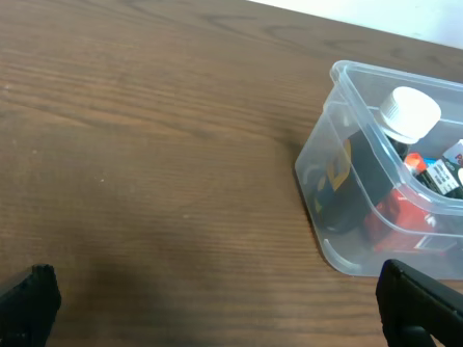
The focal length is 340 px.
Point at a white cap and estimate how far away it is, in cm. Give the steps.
Pixel: (409, 111)
Endpoints: (387, 97), (427, 133)
Span in the image = √((427 - 387)² + (133 - 97)²) = 54 px
Actual span ≈ 3.1 cm
Distance = focal length · actual span / span in the image = 340 · 3.1 / 54 = 19.5 cm
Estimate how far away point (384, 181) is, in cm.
18.3
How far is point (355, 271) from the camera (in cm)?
23.3
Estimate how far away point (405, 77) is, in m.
0.26
